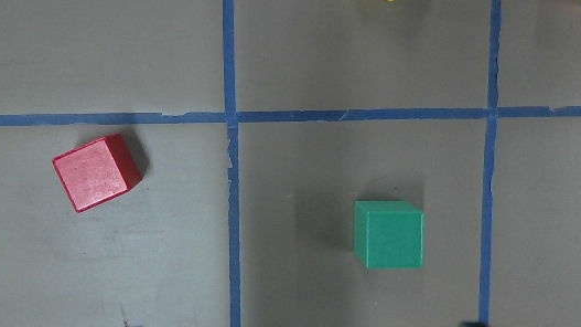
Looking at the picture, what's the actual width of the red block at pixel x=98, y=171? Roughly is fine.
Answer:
6 cm
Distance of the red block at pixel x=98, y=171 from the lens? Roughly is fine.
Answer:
42 cm
